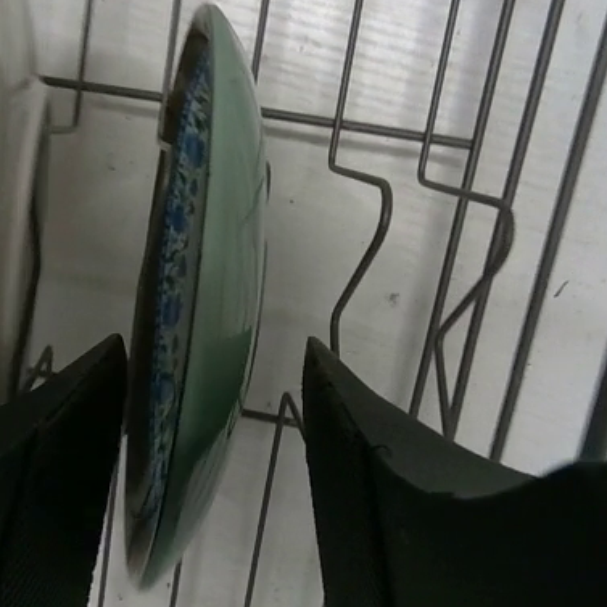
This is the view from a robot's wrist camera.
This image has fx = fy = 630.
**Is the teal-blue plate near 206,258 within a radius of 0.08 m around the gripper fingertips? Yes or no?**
yes

